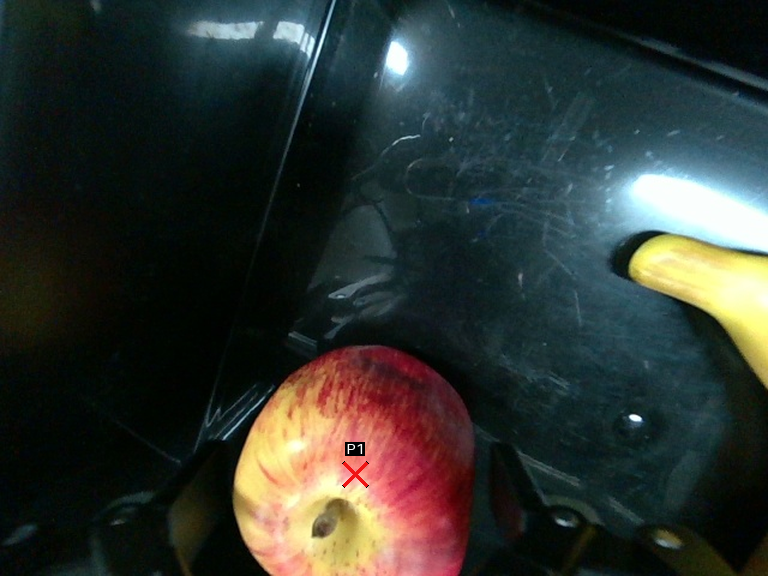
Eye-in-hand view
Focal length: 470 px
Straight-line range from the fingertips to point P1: 56mm.
